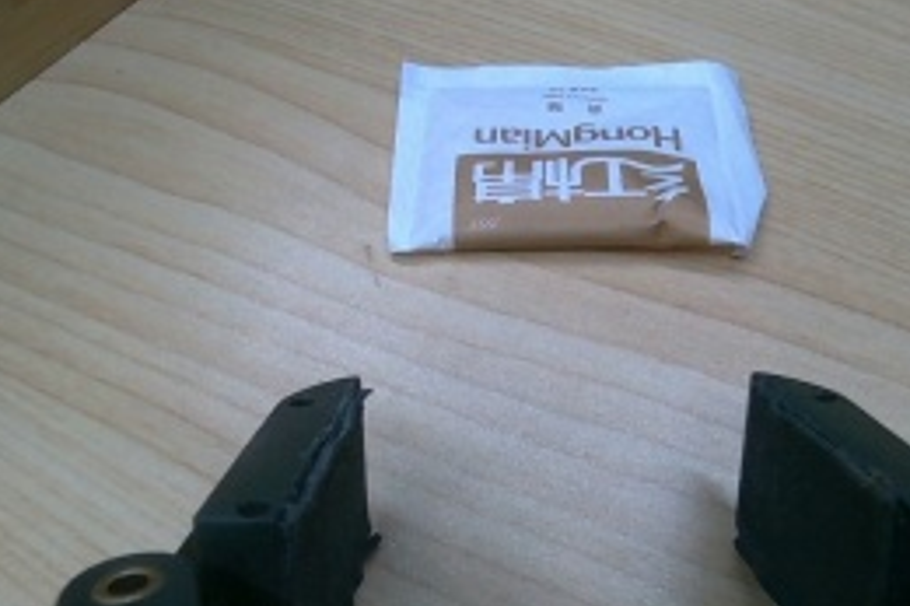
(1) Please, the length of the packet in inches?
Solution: 2.6 inches.
